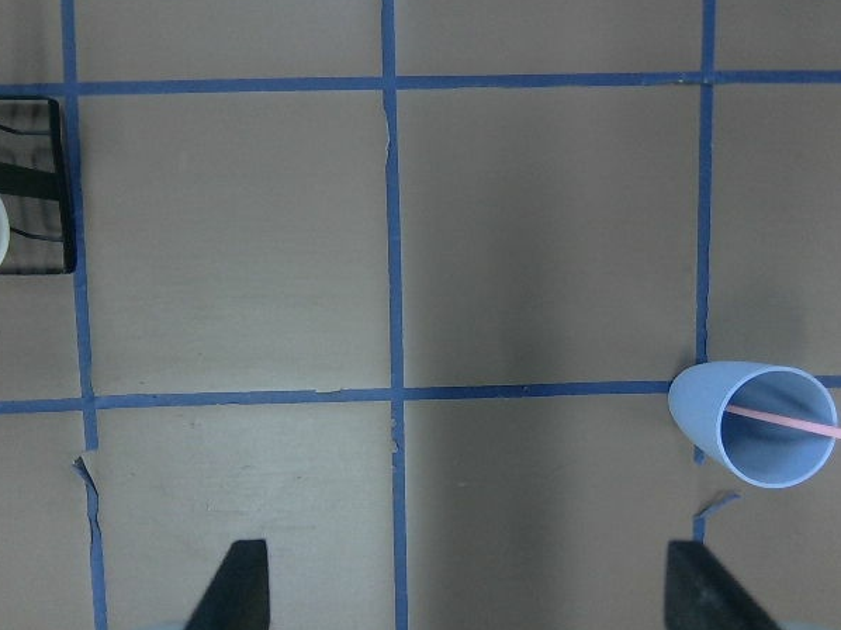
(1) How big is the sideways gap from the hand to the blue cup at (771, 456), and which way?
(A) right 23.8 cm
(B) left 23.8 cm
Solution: A
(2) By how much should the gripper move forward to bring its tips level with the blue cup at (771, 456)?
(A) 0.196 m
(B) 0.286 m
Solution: B
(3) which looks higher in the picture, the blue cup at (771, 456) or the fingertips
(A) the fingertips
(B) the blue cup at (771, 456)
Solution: B
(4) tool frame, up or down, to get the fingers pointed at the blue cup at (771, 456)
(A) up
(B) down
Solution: B
